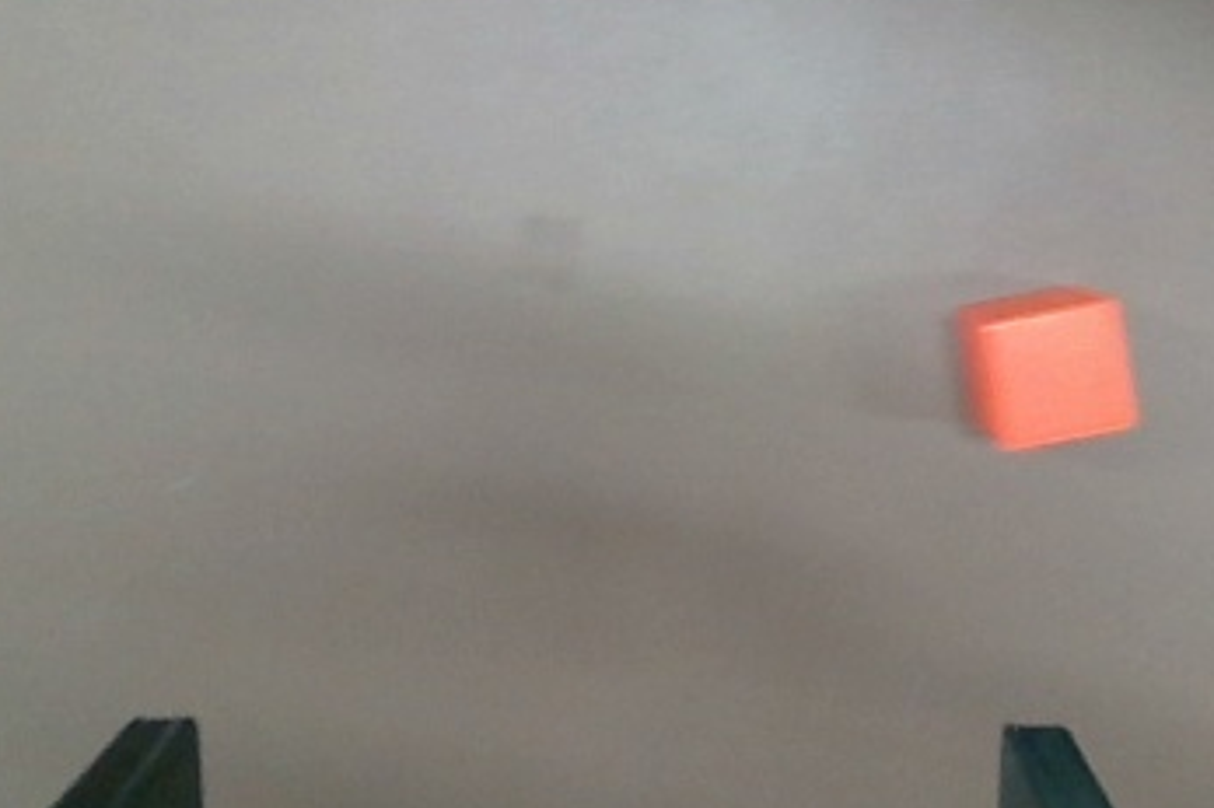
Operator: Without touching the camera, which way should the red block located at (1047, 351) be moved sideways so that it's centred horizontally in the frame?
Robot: left
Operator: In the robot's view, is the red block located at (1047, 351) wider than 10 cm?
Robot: no
